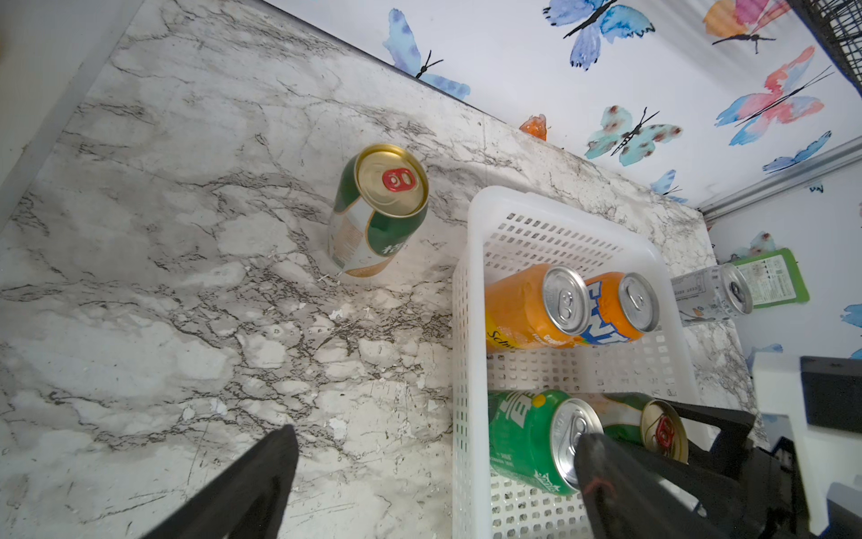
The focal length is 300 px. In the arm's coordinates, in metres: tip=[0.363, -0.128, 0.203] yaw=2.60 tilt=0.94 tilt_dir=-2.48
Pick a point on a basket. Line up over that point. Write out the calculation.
Basket: pixel (525, 229)
Where the gripper would land: (335, 421)
Error right in the image ≈ 0.148 m
Error up in the image ≈ 0.163 m
Image right, in the arm's axes = (cos(yaw), sin(yaw)) = (cos(2.60), sin(2.60)) = (-0.857, 0.516)
Image up, in the arm's axes = (-sin(yaw), cos(yaw)) = (-0.516, -0.857)
Move = error right × image right + error up × image up = 0.148 × (-0.857, 0.516) + 0.163 × (-0.516, -0.857) = (-0.211, -0.063) m
Target = tip + move = (0.363, -0.128) + (-0.211, -0.063) = (0.152, -0.191) m
Length of the move = √((-0.211)² + (-0.063)²) = 0.220 m
Already lined up (within 0.02 m)? 0.220 ≥ 0.02, so no
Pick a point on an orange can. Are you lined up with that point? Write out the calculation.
Orange can: pixel (537, 307)
Where the gripper would land: (335, 421)
Error right in the image ≈ 0.117 m
Error up in the image ≈ 0.075 m
Image right, in the arm's axes = (cos(yaw), sin(yaw)) = (cos(2.60), sin(2.60)) = (-0.857, 0.516)
Image up, in the arm's axes = (-sin(yaw), cos(yaw)) = (-0.516, -0.857)
Move = error right × image right + error up × image up = 0.117 × (-0.857, 0.516) + 0.075 × (-0.516, -0.857) = (-0.139, -0.004) m
Target = tip + move = (0.363, -0.128) + (-0.139, -0.004) = (0.224, -0.132) m
Length of the move = √((-0.139)² + (-0.004)²) = 0.139 m
Lined up (within 0.02 m)? 0.139 ≥ 0.02, so no
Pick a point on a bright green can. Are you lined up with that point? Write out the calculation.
Bright green can: pixel (537, 421)
Where the gripper would land: (335, 421)
Error right in the image ≈ 0.113 m
Error up in the image ≈ 0.003 m
Image right, in the arm's axes = (cos(yaw), sin(yaw)) = (cos(2.60), sin(2.60)) = (-0.857, 0.516)
Image up, in the arm's axes = (-sin(yaw), cos(yaw)) = (-0.516, -0.857)
Move = error right × image right + error up × image up = 0.113 × (-0.857, 0.516) + 0.003 × (-0.516, -0.857) = (-0.098, 0.056) m
Target = tip + move = (0.363, -0.128) + (-0.098, 0.056) = (0.265, -0.072) m
Length of the move = √((-0.098)² + 0.056²) = 0.113 m
Lined up (within 0.02 m)? 0.113 ≥ 0.02, so no
